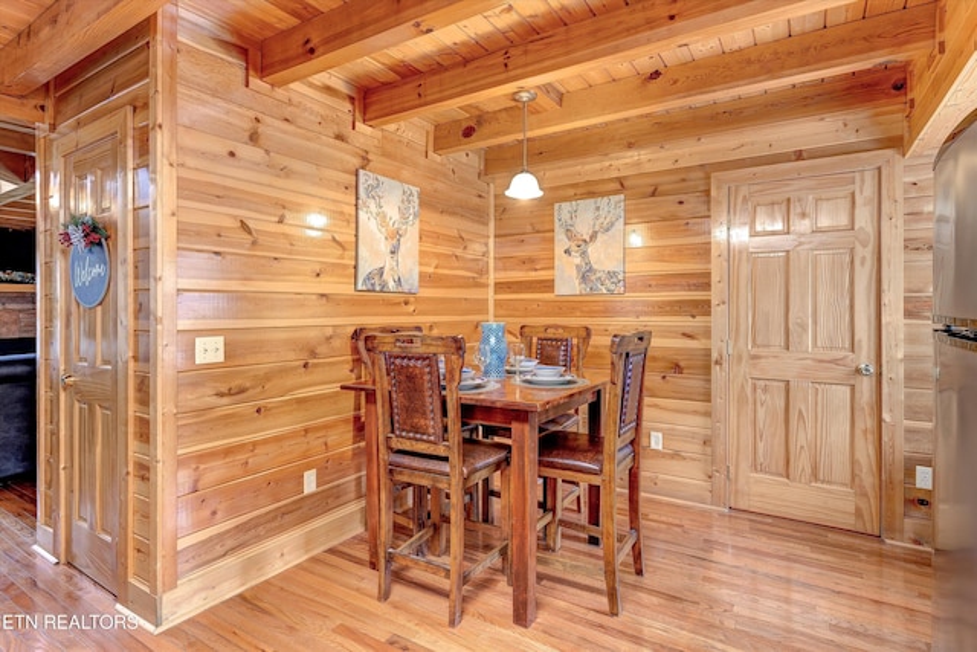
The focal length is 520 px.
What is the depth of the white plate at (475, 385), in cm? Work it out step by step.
Edges: (458, 387), (488, 382)
Real span ≈ 13.5 cm
Apparent span = √((488 - 458)² + (387 - 382)²) = 30 px
Distance from the camera = focal length × real span / apparent span = 520 × 13.5 / 30 = 234.0 cm
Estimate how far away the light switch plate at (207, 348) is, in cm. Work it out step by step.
Edges: (194, 350), (225, 350)
Real span ≈ 13.6 cm
Apparent span = 225 - 194 = 31 px
Distance from the camera = focal length × real span / apparent span = 520 × 13.6 / 31 = 228.1 cm
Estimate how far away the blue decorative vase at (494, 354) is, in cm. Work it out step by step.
Edges: (493, 321), (493, 379)
Real span ≈ 28.6 cm
Apparent span = 379 - 321 = 58 px
Distance from the camera = focal length × real span / apparent span = 520 × 28.6 / 58 = 256.4 cm
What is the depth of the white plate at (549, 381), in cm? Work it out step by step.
Edges: (520, 381), (579, 380)
Real span ≈ 27.7 cm
Apparent span = √((579 - 520)² + (381 - 380)²) = 59 px
Distance from the camera = focal length × real span / apparent span = 520 × 27.7 / 59 = 244.1 cm
